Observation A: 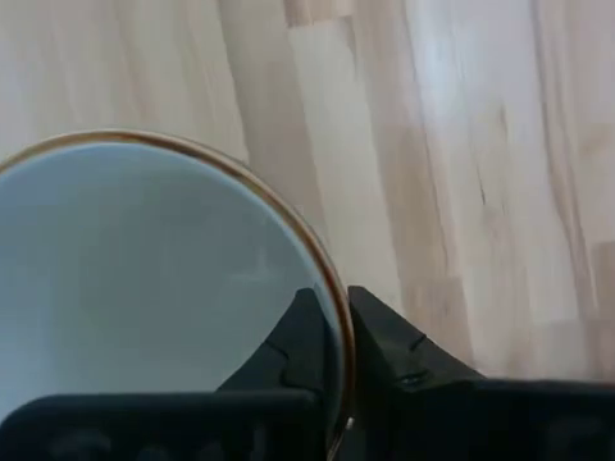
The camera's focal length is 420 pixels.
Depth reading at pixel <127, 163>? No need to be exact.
Around 4 in.
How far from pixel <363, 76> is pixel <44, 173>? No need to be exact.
Around 9 in.
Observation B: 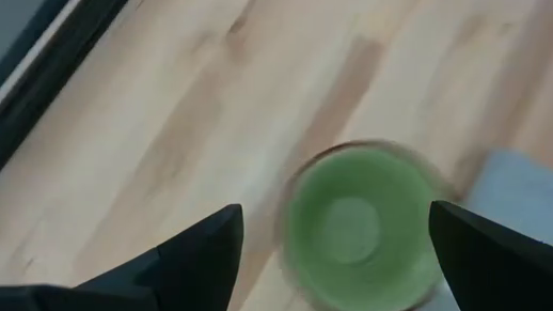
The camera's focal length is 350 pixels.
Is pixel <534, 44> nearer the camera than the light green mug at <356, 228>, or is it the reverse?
The light green mug at <356, 228>.
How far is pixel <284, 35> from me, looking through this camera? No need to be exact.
Around 12 in.
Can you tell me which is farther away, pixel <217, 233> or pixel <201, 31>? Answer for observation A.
Pixel <201, 31>.
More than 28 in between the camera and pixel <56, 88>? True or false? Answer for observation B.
False.
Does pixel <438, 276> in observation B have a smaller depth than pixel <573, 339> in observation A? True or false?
True.
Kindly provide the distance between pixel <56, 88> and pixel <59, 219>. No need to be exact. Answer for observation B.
Around 4 in.
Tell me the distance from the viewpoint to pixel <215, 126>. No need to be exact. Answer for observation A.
Around 12 in.
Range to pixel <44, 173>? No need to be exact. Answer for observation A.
Around 4 in.
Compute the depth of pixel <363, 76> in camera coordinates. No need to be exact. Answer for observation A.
Around 11 in.
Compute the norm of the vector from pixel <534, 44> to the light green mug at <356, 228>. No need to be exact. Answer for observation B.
Around 10 in.
